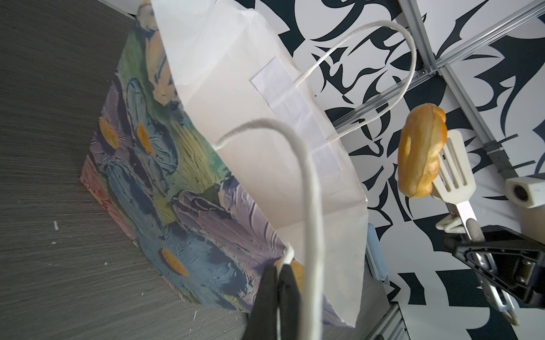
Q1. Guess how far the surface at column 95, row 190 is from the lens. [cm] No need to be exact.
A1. 25

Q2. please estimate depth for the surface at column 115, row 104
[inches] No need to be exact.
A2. 6

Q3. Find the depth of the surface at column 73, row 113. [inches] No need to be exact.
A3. 11

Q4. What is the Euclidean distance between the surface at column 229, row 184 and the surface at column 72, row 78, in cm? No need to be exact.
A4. 36

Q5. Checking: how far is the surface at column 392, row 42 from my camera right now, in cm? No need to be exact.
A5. 63

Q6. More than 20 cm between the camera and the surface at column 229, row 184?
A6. No

